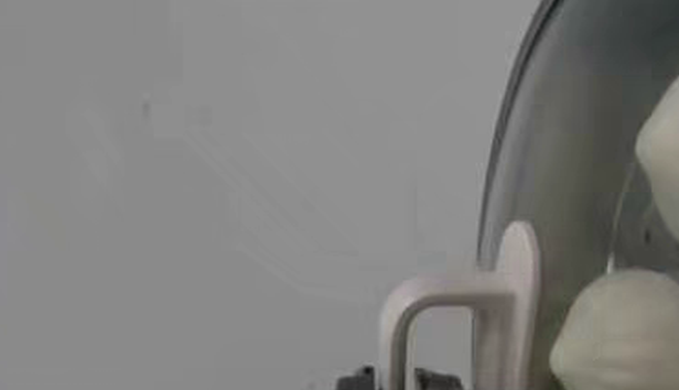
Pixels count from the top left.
Could you estimate how far the point at (235, 220) is from the camera? 49.3 cm
The point at (72, 378) — depth? 50.4 cm
What's the depth to the point at (344, 337)? 49.5 cm
How far back from the lens is the point at (143, 266)? 49.7 cm
What distance is the point at (456, 165) from the camera at? 49.0 cm
How long would a straight line from the point at (72, 378) to the point at (361, 162) be? 30.3 cm
